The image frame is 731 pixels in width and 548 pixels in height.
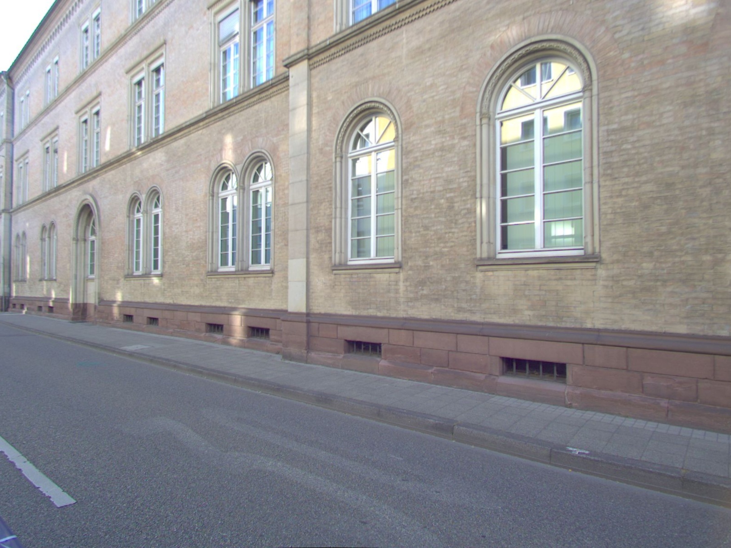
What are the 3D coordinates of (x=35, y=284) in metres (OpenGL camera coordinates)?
(-16.98, -0.53, -22.28)

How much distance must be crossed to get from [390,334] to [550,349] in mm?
2468

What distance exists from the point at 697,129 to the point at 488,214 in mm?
2398

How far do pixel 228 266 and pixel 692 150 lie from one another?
9499 mm

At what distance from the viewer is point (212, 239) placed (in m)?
11.7

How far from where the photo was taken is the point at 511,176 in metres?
7.02

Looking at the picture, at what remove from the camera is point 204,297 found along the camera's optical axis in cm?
1180

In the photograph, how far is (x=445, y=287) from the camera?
6.92 m

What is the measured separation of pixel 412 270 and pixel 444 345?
1261 millimetres

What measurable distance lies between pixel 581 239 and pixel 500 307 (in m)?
1.40

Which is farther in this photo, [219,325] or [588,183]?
[219,325]

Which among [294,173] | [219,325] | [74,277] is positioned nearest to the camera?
[294,173]

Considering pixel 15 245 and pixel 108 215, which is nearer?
pixel 108 215

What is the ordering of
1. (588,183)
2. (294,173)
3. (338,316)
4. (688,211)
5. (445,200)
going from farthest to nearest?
(294,173), (338,316), (445,200), (588,183), (688,211)

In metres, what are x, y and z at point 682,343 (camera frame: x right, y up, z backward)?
(3.32, -0.71, -5.06)

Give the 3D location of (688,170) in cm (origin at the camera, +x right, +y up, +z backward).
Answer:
(341, 107, -511)

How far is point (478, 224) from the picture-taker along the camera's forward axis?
660cm

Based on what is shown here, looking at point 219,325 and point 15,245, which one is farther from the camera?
point 15,245

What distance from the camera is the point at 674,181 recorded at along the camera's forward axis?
520 centimetres

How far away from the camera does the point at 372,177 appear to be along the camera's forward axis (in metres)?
8.09

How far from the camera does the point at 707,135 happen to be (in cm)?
501

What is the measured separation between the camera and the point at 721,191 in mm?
4941

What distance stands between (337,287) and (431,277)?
1.94 meters
